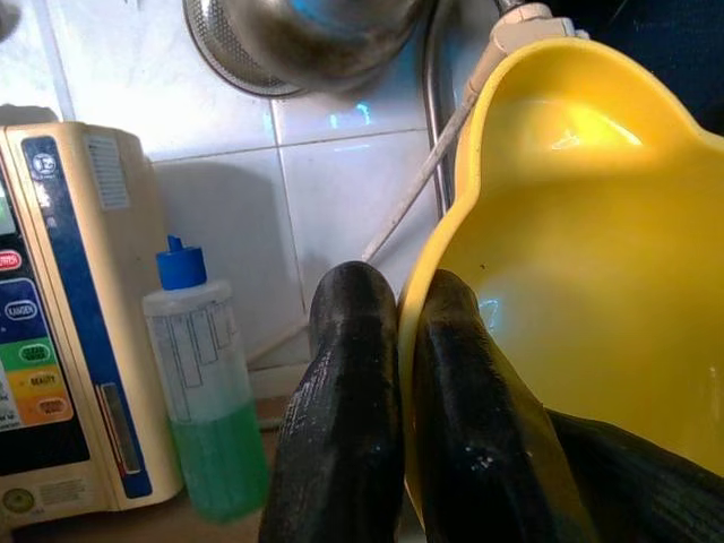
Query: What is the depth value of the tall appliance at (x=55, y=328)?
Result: roughly 29.5 centimetres
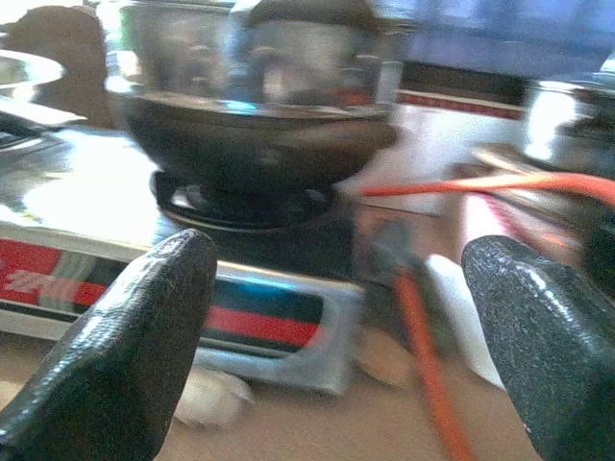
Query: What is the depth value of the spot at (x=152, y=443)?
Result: roughly 6.9 centimetres
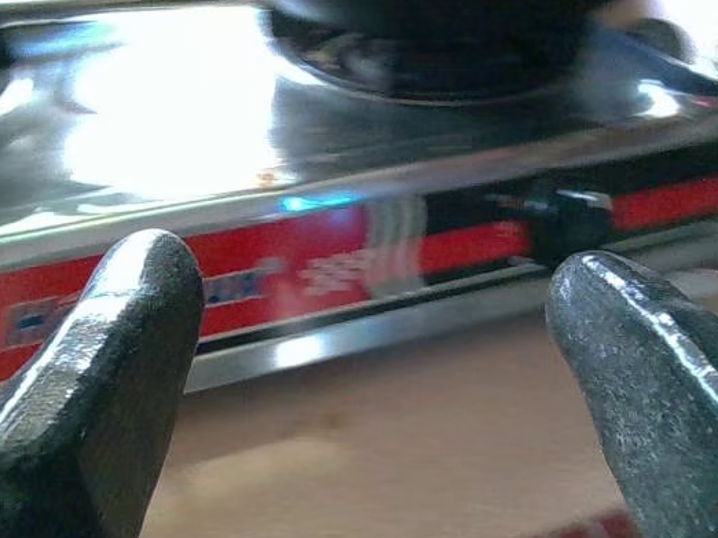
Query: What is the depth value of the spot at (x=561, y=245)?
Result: roughly 25.0 centimetres
